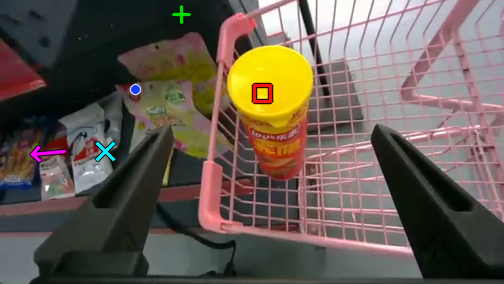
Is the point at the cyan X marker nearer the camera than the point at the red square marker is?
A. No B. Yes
A.
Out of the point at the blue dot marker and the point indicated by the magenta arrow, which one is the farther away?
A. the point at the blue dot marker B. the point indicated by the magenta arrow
B.
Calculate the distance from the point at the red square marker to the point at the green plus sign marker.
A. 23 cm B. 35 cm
B.
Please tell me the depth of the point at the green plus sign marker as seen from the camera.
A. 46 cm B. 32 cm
A.
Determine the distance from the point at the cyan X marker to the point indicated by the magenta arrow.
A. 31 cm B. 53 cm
A.
